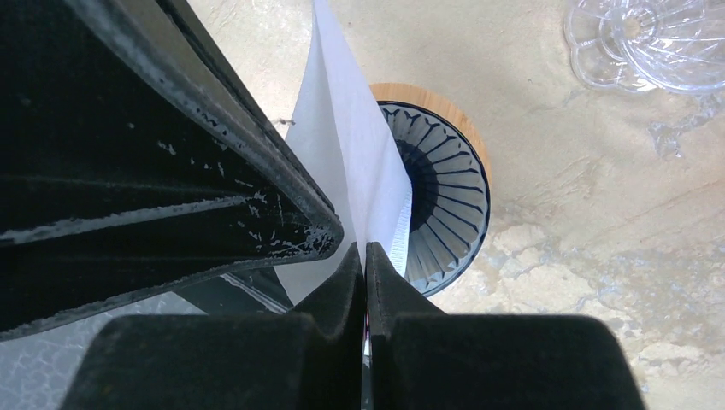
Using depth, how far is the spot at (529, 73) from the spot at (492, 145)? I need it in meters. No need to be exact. Straight line: 0.06 m.
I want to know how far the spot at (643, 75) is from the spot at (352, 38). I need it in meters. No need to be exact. Best guess: 0.23 m.
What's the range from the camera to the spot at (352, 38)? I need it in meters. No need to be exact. I'd estimate 0.30 m.
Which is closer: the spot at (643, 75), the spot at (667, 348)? That would be the spot at (643, 75).
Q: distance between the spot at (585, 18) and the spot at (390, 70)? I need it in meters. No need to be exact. Straight line: 0.15 m.
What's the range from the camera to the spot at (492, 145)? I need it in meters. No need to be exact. I'd say 0.31 m.
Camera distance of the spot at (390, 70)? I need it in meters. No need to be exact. I'd say 0.30 m.
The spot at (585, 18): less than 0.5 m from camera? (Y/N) Y.
